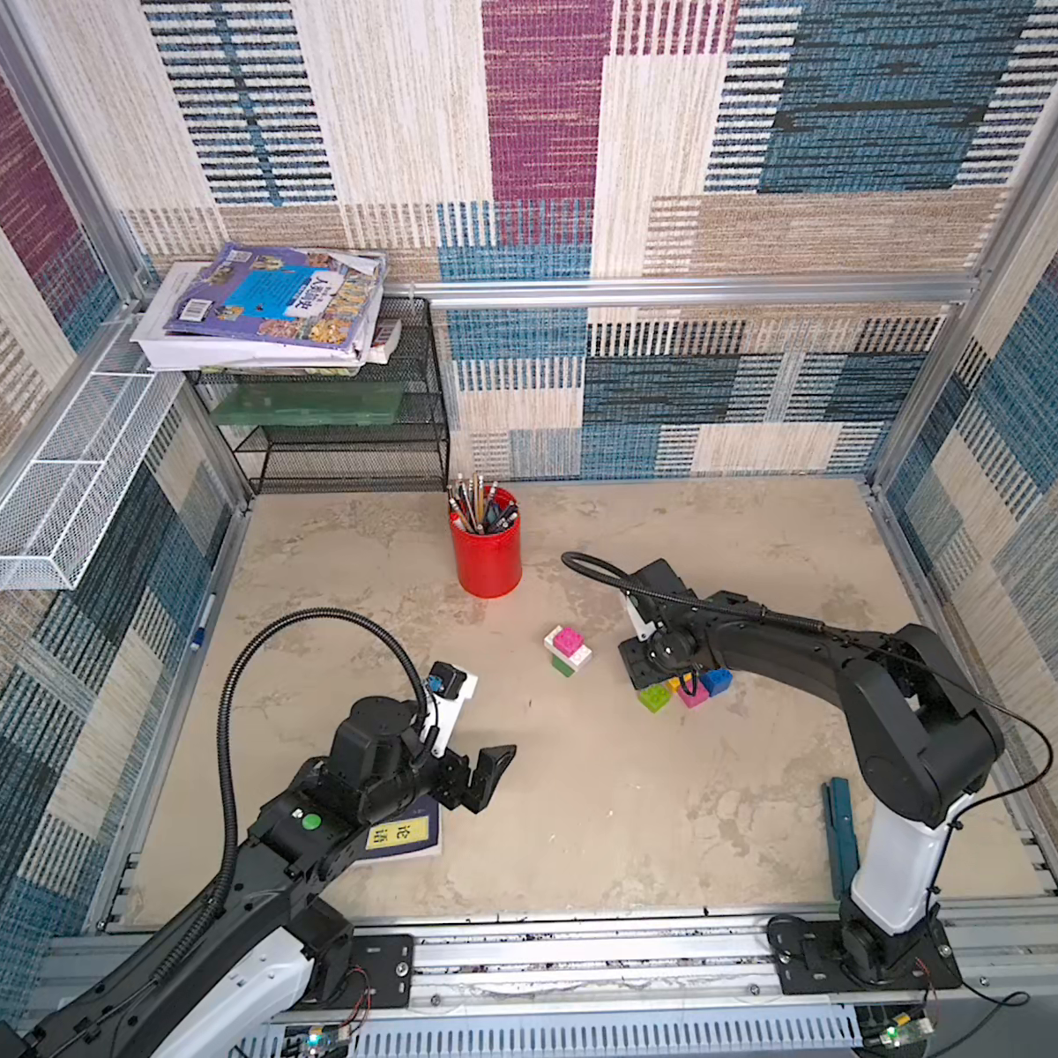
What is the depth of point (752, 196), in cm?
87.8
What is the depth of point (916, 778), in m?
0.494
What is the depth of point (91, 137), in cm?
80.6
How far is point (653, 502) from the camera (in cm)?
122.0
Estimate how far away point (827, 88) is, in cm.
78.0
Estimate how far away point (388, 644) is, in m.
0.664
